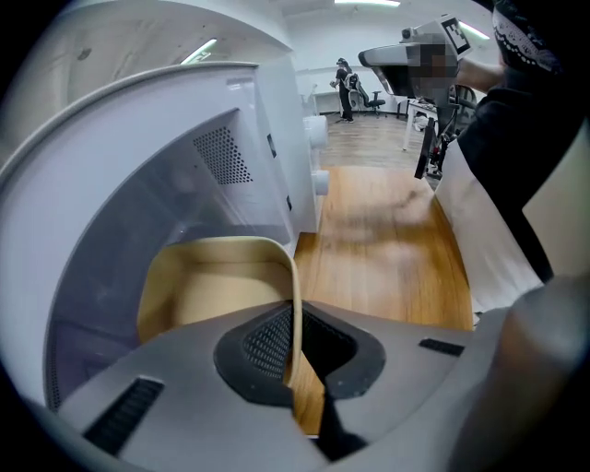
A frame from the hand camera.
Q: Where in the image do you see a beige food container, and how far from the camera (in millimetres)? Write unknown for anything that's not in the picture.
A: <207, 296>, 138 millimetres
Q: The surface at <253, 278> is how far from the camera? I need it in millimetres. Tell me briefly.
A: Estimated at 139 millimetres.
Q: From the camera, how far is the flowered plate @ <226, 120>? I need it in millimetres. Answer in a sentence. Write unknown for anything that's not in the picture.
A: unknown
